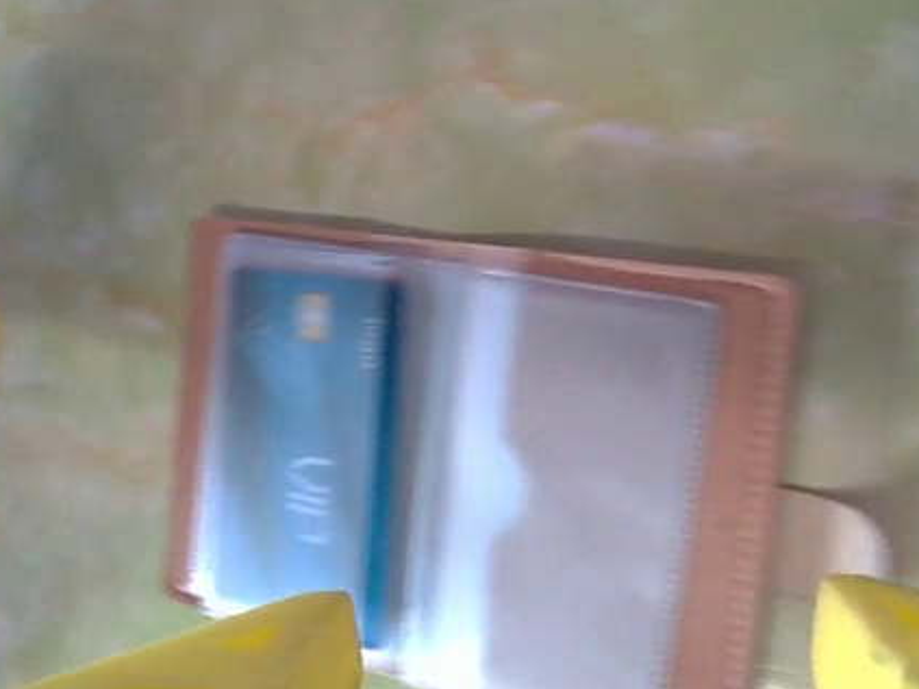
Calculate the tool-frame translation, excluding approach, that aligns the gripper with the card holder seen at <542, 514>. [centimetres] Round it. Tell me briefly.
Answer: Move 1 cm to the left and 5 cm down.
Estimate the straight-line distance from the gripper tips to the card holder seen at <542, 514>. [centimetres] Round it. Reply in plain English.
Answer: Distance from the fingertips to the card holder seen at <542, 514>: 9 cm.
